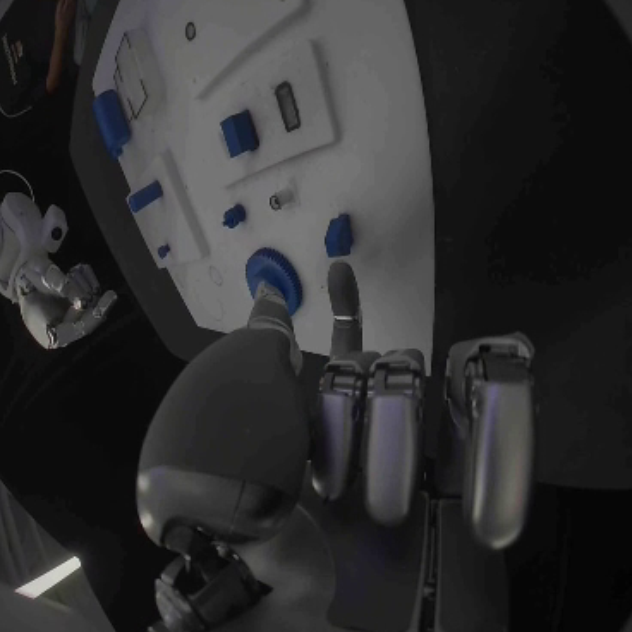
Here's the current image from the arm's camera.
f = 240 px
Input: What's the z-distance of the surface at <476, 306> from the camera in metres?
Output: 0.146 meters
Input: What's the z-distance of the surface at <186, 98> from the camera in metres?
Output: 0.154 meters
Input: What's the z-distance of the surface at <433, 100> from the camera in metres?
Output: 0.098 meters
